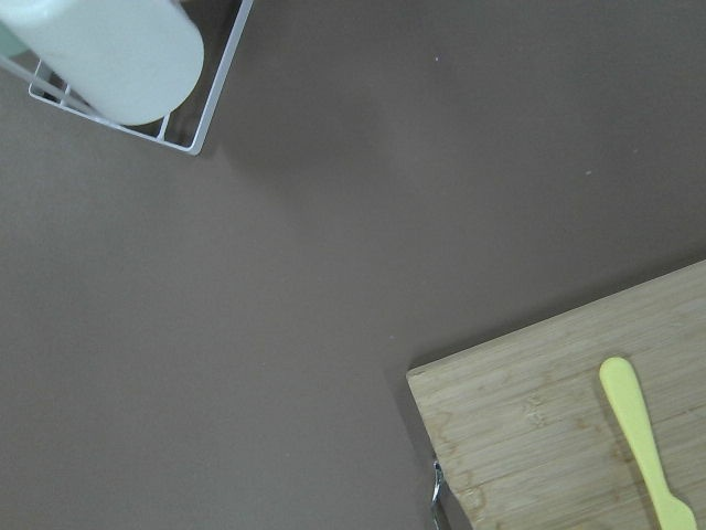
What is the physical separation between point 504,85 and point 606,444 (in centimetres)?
25.5

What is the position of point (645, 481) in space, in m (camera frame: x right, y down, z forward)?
(0.189, 0.138, 0.330)

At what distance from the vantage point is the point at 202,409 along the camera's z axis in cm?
37.5

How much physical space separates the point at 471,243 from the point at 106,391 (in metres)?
0.29

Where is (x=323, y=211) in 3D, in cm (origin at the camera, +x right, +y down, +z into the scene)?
(-2.2, -4.1, 37.2)

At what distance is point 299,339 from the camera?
372 mm

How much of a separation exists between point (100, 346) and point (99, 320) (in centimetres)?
1.9

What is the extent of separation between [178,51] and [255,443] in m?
0.26

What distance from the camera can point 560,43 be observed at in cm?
36.4

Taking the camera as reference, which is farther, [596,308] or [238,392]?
[238,392]

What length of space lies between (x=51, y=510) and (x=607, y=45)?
0.53 m

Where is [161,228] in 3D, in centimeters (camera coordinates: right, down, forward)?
(-14.2, -3.0, 38.0)

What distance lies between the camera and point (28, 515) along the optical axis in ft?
1.25

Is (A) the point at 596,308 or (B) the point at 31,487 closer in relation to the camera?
(A) the point at 596,308

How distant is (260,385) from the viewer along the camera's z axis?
37.3 cm

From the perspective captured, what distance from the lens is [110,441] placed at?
37.9 centimetres

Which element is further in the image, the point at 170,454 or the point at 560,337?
the point at 170,454

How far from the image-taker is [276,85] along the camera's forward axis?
14.84 inches

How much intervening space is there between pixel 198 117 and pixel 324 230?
0.13 meters

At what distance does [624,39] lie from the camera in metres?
0.36

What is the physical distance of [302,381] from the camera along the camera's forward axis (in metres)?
0.37
